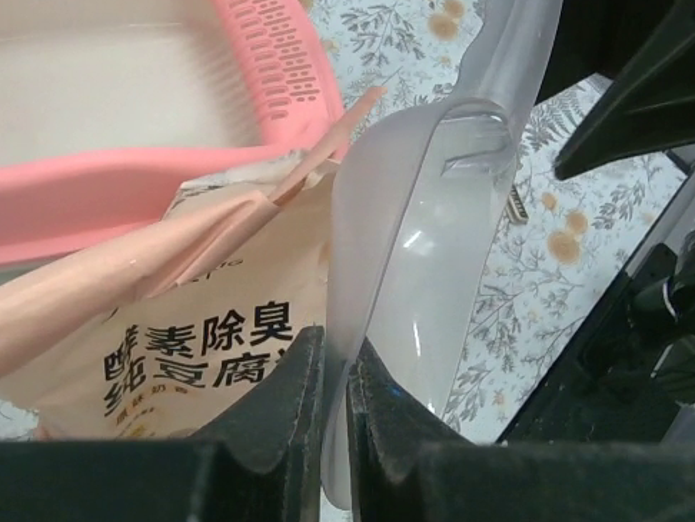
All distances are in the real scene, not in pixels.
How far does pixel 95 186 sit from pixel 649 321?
1.723 ft

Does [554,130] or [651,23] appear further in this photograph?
[554,130]

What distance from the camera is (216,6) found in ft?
1.65

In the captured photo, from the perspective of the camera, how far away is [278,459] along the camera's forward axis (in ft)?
0.22

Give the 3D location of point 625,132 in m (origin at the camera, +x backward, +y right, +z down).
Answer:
(-0.252, 0.125, -0.058)

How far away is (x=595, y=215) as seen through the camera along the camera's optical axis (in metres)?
0.64

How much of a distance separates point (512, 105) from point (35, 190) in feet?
0.95

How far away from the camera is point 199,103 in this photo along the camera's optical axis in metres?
0.55

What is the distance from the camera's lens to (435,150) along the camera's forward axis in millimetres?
157

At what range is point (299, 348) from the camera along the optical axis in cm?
12.6

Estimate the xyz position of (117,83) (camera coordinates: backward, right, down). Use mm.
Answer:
(-529, -217, -167)

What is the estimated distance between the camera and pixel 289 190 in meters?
0.21

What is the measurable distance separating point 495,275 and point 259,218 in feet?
1.34

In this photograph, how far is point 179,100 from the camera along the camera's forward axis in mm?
541

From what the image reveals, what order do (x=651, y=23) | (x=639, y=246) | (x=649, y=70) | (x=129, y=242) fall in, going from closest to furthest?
(x=129, y=242), (x=649, y=70), (x=651, y=23), (x=639, y=246)

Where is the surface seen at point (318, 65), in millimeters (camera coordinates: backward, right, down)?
(-489, -25, -169)

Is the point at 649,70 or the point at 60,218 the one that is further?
the point at 60,218

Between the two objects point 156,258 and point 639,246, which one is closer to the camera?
point 156,258

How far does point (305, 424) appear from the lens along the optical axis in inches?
3.47

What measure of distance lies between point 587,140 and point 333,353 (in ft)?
0.57

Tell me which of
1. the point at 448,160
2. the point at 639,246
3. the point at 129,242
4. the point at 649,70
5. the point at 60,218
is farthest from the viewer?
the point at 639,246

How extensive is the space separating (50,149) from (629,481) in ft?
1.79

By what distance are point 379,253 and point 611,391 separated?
1.663 feet
